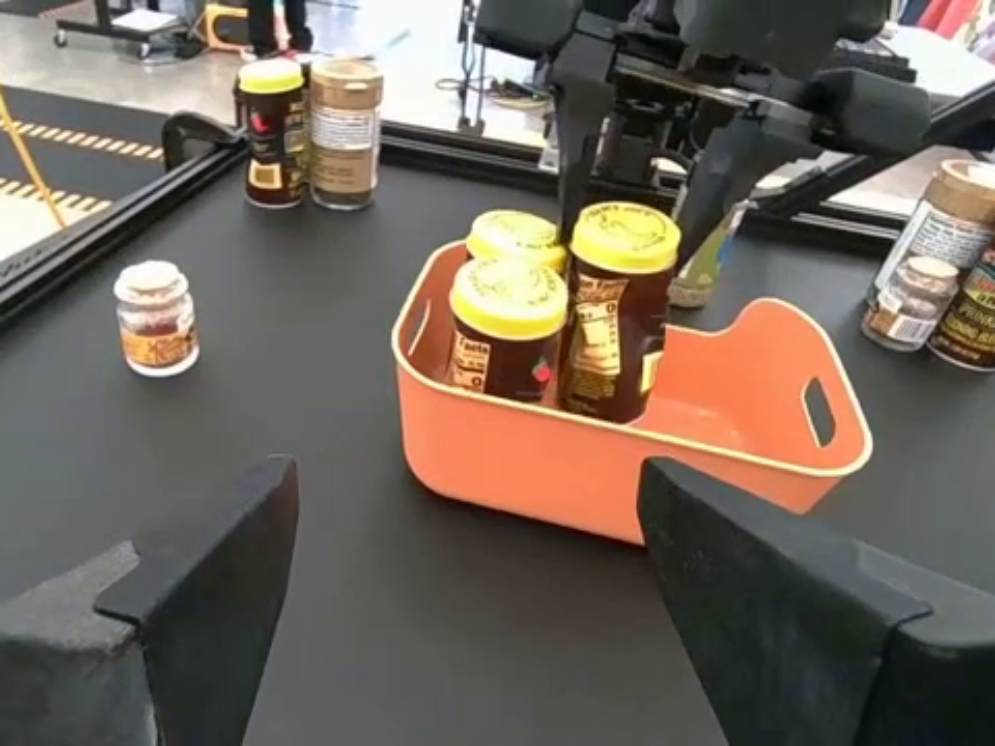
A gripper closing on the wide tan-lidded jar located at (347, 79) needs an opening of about 56 mm.
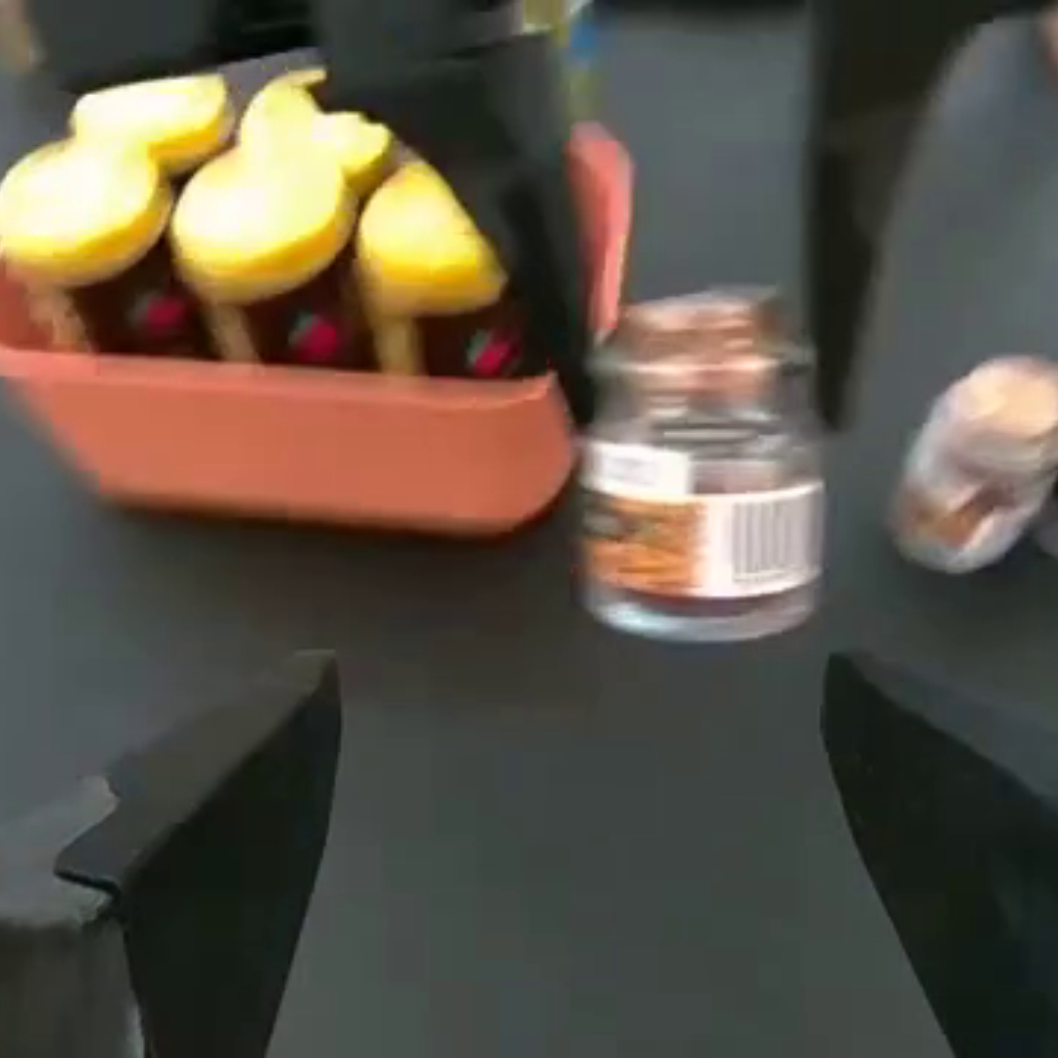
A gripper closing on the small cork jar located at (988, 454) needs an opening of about 42 mm.
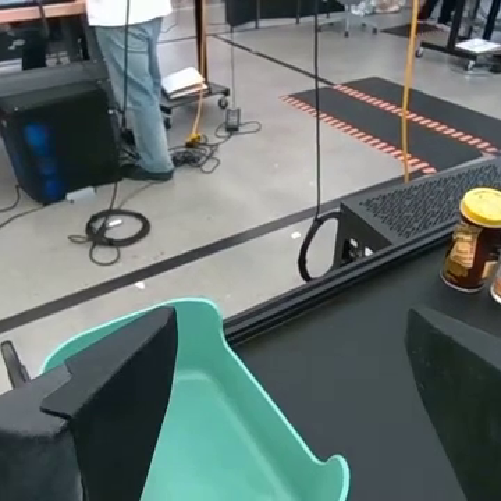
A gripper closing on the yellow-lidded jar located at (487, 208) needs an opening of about 48 mm.
